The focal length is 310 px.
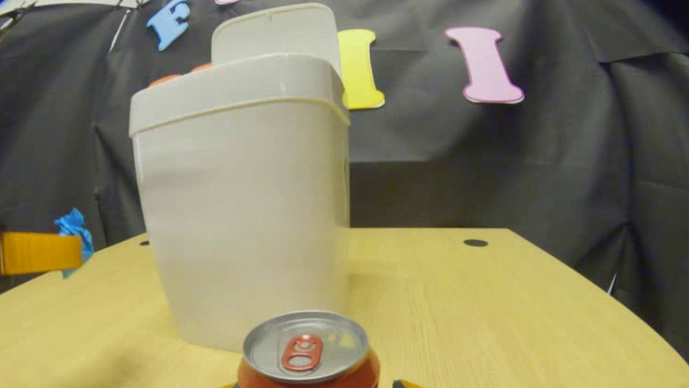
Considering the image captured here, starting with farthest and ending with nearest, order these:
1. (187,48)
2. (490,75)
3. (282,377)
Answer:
(187,48) > (490,75) > (282,377)

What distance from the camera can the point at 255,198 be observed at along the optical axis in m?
0.224

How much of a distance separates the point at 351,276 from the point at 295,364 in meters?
0.359

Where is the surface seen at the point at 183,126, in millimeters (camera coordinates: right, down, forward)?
(-130, -71, 217)

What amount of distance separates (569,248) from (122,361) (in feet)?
3.248

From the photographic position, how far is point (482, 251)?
540 millimetres

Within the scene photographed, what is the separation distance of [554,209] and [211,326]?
2.728 ft

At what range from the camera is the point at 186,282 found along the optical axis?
0.240m

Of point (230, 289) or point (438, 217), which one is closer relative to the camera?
point (230, 289)

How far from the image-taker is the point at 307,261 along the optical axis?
237 millimetres

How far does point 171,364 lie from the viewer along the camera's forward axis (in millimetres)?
208

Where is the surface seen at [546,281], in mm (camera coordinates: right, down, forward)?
(321, 131, 368)

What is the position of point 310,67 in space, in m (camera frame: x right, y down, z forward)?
(-0.024, -0.116, 0.218)

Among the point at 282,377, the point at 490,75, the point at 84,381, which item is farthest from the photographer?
the point at 490,75

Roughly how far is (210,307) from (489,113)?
75.7 centimetres

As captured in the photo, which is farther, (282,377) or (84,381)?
(84,381)

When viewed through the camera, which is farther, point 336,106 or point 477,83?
point 477,83

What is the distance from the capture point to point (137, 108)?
0.718ft

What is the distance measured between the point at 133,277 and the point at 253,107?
0.475 meters

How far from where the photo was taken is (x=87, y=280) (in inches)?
16.85

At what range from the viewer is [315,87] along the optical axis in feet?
0.728

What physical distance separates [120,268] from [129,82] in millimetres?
866

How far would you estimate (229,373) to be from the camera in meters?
0.207
